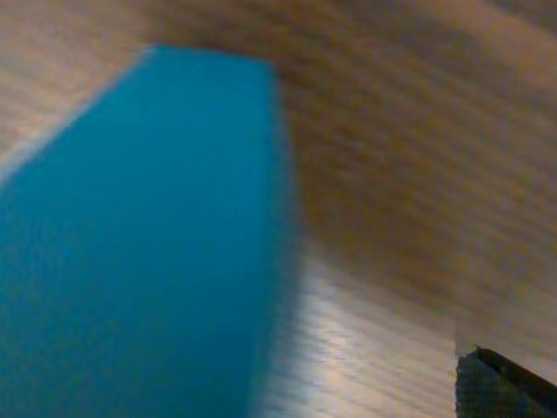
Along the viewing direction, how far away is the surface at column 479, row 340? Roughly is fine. It's 11 cm away.
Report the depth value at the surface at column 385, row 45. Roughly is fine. About 9 cm from the camera.
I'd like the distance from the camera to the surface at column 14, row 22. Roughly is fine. Roughly 8 cm.
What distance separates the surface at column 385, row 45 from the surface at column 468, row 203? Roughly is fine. I get 3 cm.
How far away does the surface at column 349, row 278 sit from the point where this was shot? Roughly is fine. The surface at column 349, row 278 sits about 10 cm away.
